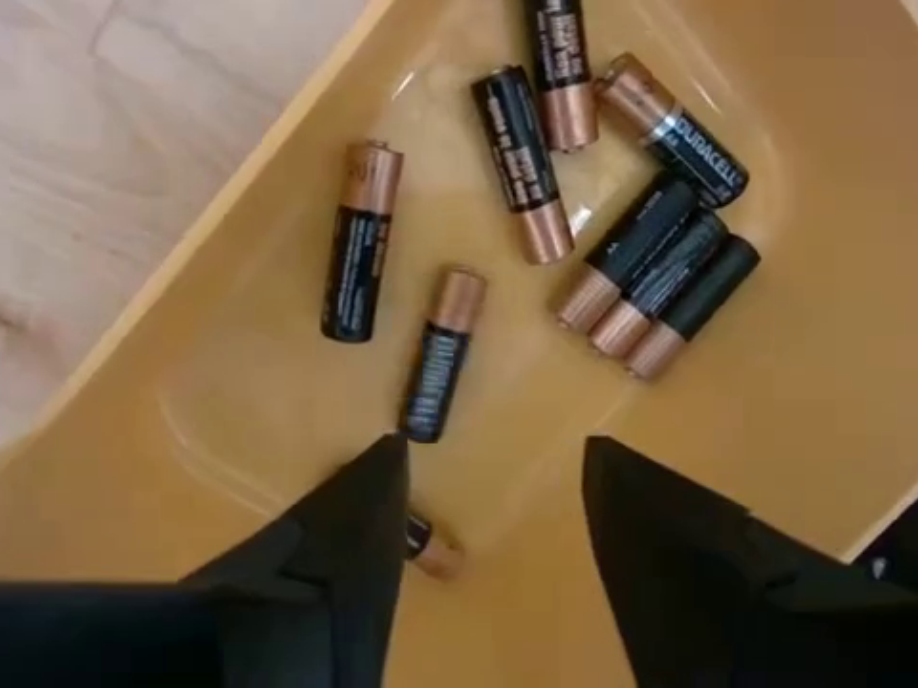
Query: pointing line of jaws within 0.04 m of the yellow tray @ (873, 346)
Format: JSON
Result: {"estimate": false}
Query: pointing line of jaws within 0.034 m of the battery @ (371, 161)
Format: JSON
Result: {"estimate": false}
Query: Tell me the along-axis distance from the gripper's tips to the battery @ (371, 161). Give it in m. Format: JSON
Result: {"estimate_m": 0.055}
